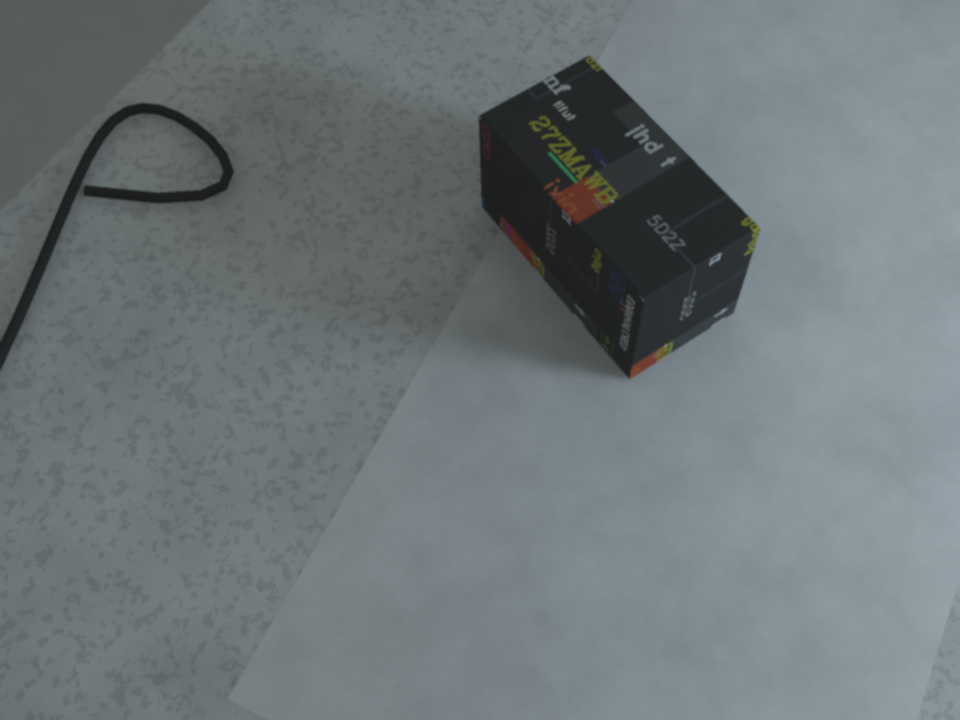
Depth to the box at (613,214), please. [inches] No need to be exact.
21
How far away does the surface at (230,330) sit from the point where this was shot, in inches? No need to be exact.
24
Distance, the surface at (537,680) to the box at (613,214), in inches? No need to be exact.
8
